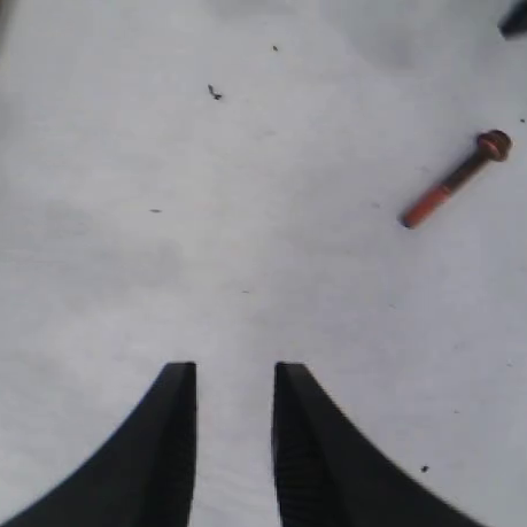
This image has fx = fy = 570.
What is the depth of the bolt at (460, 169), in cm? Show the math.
True size ≈ 7.9 cm
Endpoints: (401, 215), (507, 135)
Apparent size = sqrt((507 - 401)^2 + (215 - 135)^2) = 133 px
Distance from the camera = focal length * true size / apparent size = 570 * 7.9 / 133 = 33.9 cm
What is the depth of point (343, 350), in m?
0.32
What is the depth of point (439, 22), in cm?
35.6
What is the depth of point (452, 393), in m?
0.32
